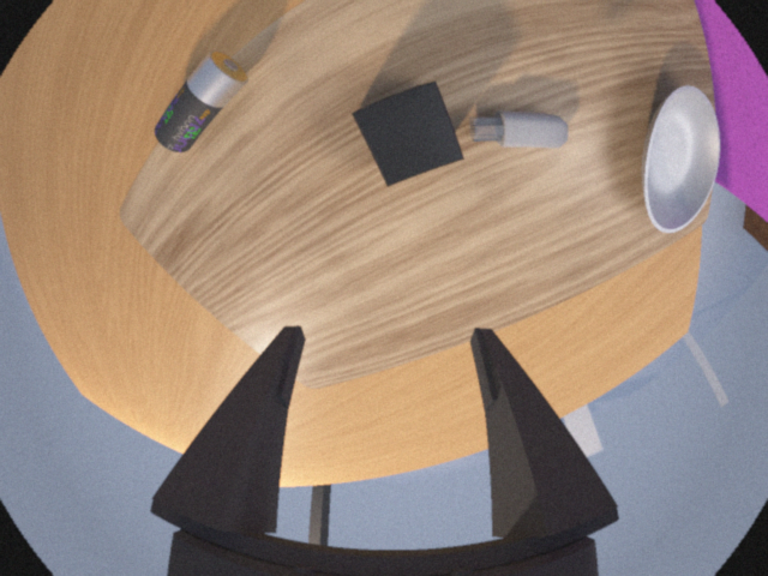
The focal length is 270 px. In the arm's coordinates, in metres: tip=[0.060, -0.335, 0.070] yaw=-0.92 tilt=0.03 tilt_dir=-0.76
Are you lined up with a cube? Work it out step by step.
Cube: at (409, 133)
Where the gripper would land: (385, 231)
Gap right in the image ≈ 0.009 m
Gap up in the image ≈ 0.063 m
Image right, in the arm's axes = (cos(yaw), sin(yaw)) = (cos(-0.92), sin(-0.92)) = (0.606, -0.796)
Image up, in the arm's axes = (-sin(yaw), cos(yaw)) = (0.796, 0.606)
Move = gap right * image right + gap up * image up = 0.009 * (0.606, -0.796) + 0.063 * (0.796, 0.606) = (0.056, 0.031) m
Target = tip + move = (0.060, -0.335) + (0.056, 0.031) = (0.116, -0.304) m
Distance to move = sqrt(0.056^2 + 0.031^2) = 0.064 m
Lined up (within 0.02 m)? 0.064 >= 0.02, so no
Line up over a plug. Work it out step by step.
Plug: at (520, 130)
Where the gripper would land: (385, 231)
Gap right in the image ≈ 0.065 m
Gap up in the image ≈ 0.067 m
Image right, in the arm's axes = (cos(yaw), sin(yaw)) = (cos(-0.92), sin(-0.92)) = (0.606, -0.796)
Image up, in the arm's axes = (-sin(yaw), cos(yaw)) = (0.796, 0.606)
Move = gap right * image right + gap up * image up = 0.065 * (0.606, -0.796) + 0.067 * (0.796, 0.606) = (0.093, -0.011) m
Target = tip + move = (0.060, -0.335) + (0.093, -0.011) = (0.153, -0.346) m
Distance to move = sqrt(0.093^2 + (-0.011)^2) = 0.094 m
Lined up already (within 0.02 m)? 0.094 >= 0.02, so no
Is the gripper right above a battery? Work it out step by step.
Battery: at (199, 101)
Where the gripper would land: (385, 231)
Gap right in the image ≈ -0.083 m
Gap up in the image ≈ 0.089 m
Image right, in the arm's axes = (cos(yaw), sin(yaw)) = (cos(-0.92), sin(-0.92)) = (0.606, -0.796)
Image up, in the arm's axes = (-sin(yaw), cos(yaw)) = (0.796, 0.606)
Move = gap right * image right + gap up * image up = -0.083 * (0.606, -0.796) + 0.089 * (0.796, 0.606) = (0.021, 0.120) m
Target = tip + move = (0.060, -0.335) + (0.021, 0.120) = (0.081, -0.215) m
Distance to move = sqrt(0.021^2 + 0.120^2) = 0.122 m
Lined up (within 0.02 m)? 0.122 >= 0.02, so no
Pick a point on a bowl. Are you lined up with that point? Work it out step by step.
Bowl: at (659, 168)
Where the gripper would land: (385, 231)
Gap right in the image ≈ 0.197 m
Gap up in the image ≈ 0.071 m
Image right, in the arm's axes = (cos(yaw), sin(yaw)) = (cos(-0.92), sin(-0.92)) = (0.606, -0.796)
Image up, in the arm's axes = (-sin(yaw), cos(yaw)) = (0.796, 0.606)
Move = gap right * image right + gap up * image up = 0.197 * (0.606, -0.796) + 0.071 * (0.796, 0.606) = (0.176, -0.114) m
Target = tip + move = (0.060, -0.335) + (0.176, -0.114) = (0.236, -0.449) m
Distance to move = sqrt(0.176^2 + (-0.114)^2) = 0.210 m
Lined up (within 0.02 m)? 0.210 >= 0.02, so no
